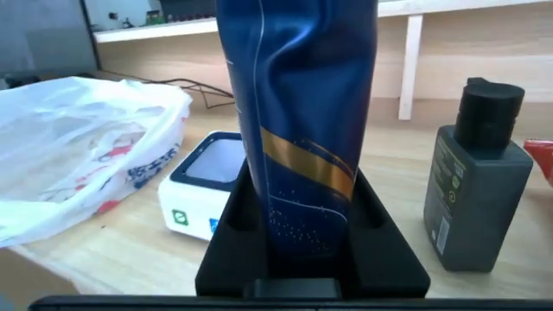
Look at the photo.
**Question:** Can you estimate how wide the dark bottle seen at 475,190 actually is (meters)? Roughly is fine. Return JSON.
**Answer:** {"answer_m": 0.06}

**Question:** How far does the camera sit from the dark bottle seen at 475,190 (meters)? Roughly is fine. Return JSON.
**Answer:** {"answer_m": 0.18}

